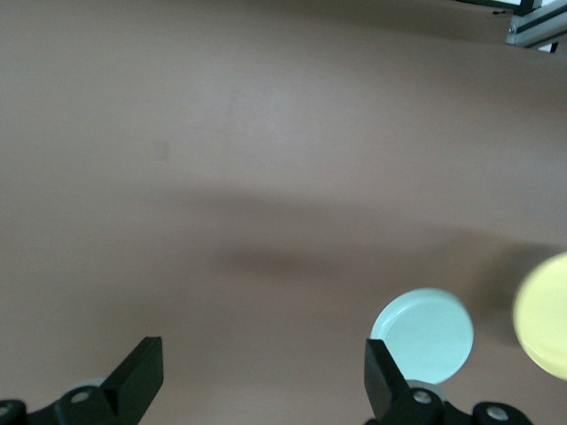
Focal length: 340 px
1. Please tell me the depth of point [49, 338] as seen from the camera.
Maybe 0.55 metres.
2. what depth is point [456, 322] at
Close to 0.57 metres.
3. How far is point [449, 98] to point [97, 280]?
Looks like 0.61 metres.
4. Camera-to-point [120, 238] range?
Roughly 0.52 metres from the viewpoint.
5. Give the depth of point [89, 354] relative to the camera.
Around 0.56 metres.
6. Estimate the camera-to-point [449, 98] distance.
Around 0.52 metres.
